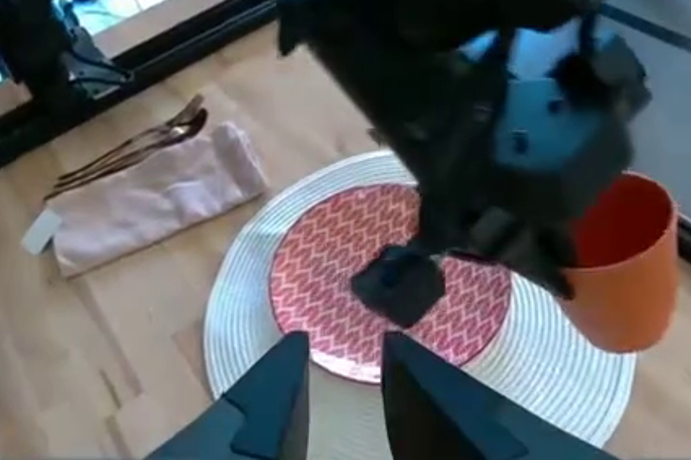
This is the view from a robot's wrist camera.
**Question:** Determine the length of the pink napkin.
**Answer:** ~241 mm

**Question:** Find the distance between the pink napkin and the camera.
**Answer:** ~591 mm

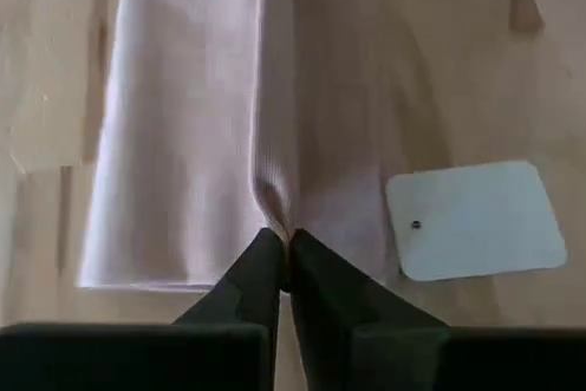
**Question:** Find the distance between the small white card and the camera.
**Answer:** ~131 mm

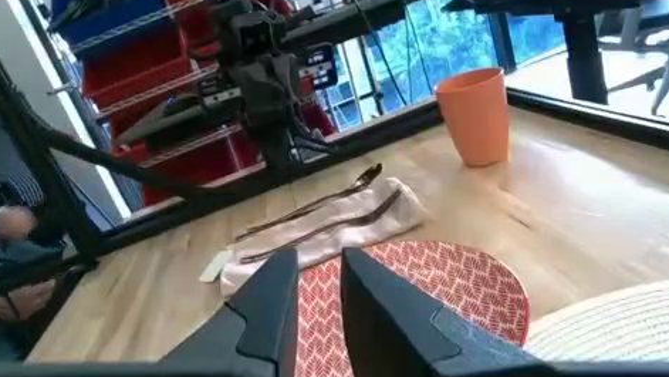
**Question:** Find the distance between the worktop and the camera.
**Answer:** ~420 mm

